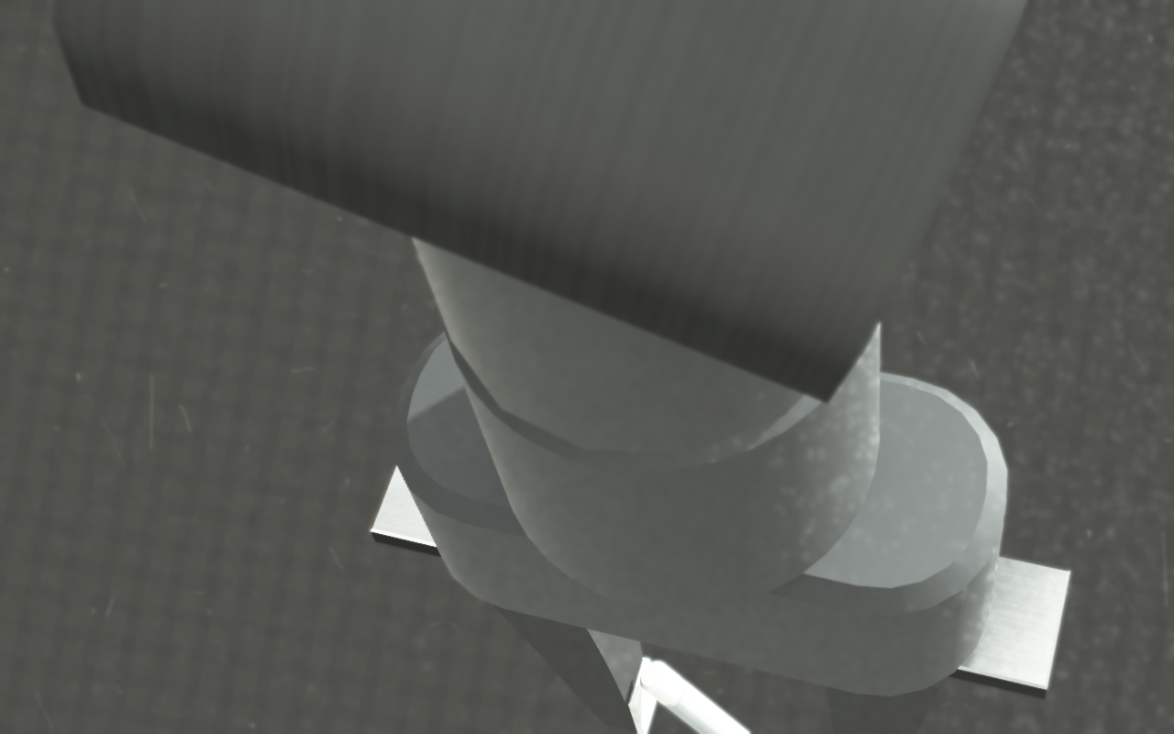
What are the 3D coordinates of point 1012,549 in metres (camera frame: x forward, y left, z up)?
(1.274, -0.290, -0.124)

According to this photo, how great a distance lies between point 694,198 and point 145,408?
1151mm

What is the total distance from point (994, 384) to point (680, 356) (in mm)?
1091

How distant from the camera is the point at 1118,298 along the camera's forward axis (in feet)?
4.241

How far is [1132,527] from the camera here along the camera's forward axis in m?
1.275

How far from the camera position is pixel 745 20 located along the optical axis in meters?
0.168

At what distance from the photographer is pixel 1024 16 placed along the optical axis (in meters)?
1.315

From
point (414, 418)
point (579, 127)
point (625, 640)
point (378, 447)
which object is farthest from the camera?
point (378, 447)

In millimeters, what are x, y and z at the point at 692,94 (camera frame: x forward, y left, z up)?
(170, -10, 25)

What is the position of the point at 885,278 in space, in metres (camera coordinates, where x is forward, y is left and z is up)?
(0.176, -0.028, 0.008)

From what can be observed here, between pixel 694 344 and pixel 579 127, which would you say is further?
pixel 694 344

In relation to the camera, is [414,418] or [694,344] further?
[414,418]

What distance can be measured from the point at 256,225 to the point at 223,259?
33 millimetres

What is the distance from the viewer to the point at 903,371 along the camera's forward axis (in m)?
1.287

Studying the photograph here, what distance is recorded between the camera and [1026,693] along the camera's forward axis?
334mm

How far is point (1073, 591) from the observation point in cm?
127.0

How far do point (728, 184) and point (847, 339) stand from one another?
2.1cm

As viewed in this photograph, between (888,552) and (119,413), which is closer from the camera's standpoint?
(888,552)

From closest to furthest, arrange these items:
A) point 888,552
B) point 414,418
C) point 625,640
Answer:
point 888,552, point 414,418, point 625,640

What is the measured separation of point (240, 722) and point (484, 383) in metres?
1.053

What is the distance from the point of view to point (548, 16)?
0.170 meters

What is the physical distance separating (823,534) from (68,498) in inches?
41.85

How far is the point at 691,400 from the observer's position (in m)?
0.239
